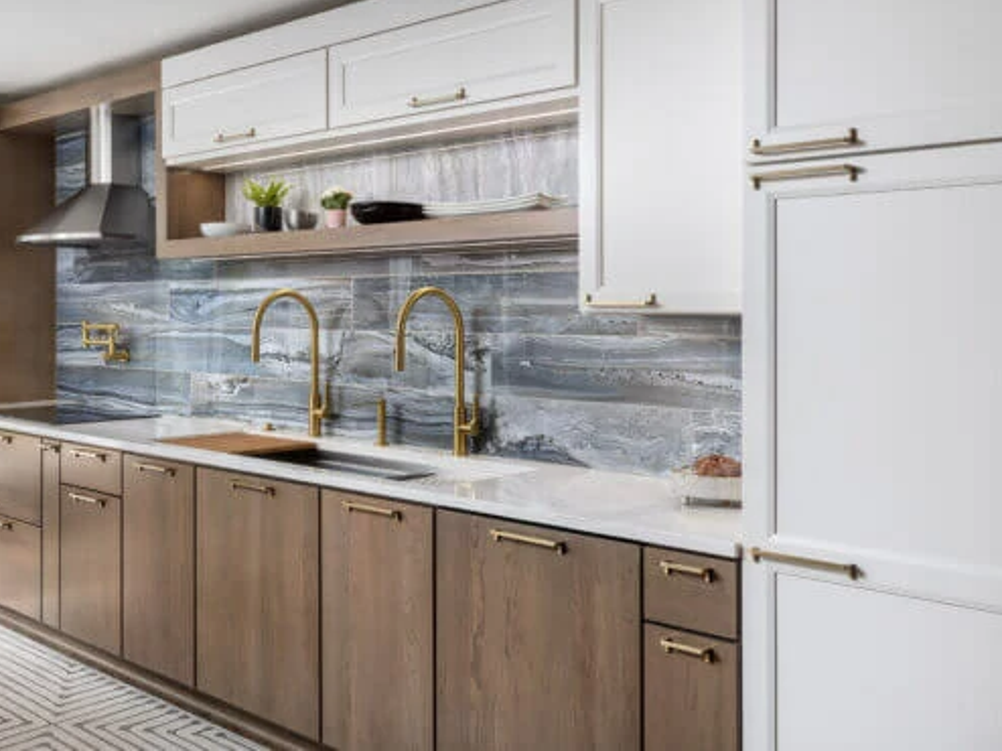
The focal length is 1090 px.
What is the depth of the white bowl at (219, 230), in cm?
397.3
